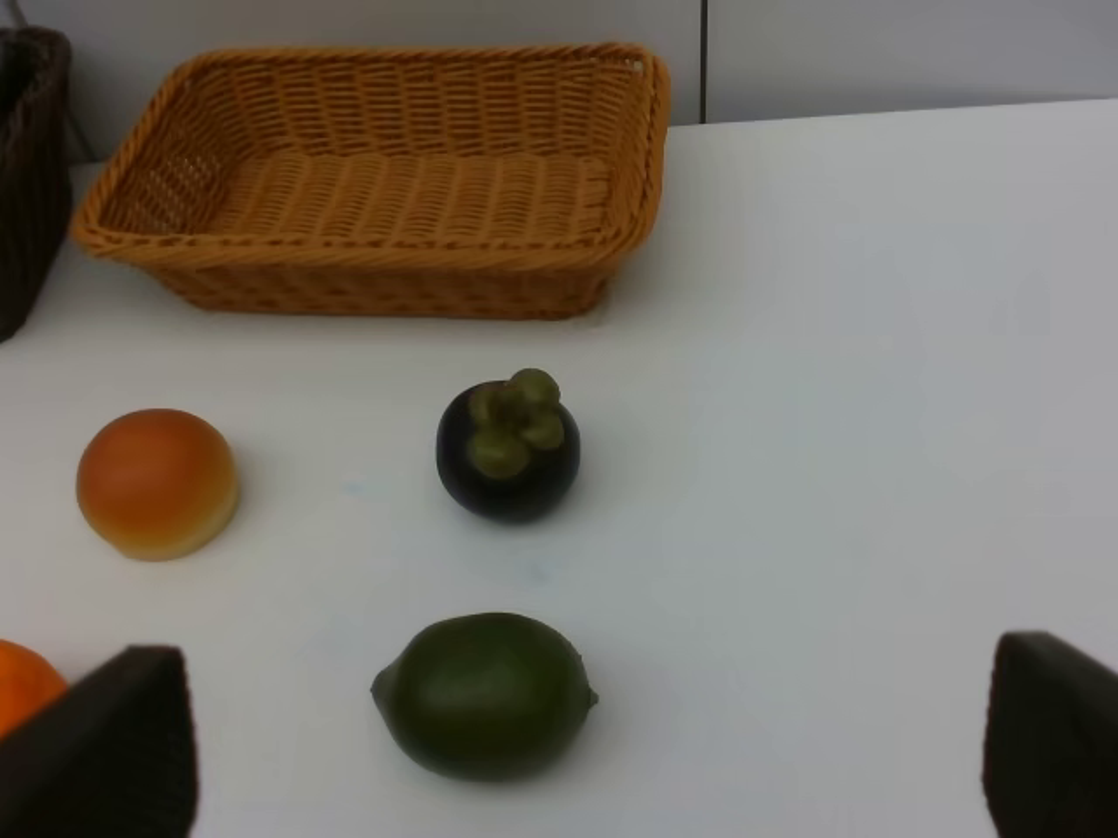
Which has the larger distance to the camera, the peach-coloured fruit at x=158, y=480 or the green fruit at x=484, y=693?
the peach-coloured fruit

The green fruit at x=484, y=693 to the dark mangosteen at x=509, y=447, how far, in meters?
0.110 meters

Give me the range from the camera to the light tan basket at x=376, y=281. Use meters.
0.535 meters

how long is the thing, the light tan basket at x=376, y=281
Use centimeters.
29.6 centimeters

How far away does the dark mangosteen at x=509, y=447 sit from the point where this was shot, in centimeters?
43.5 centimeters

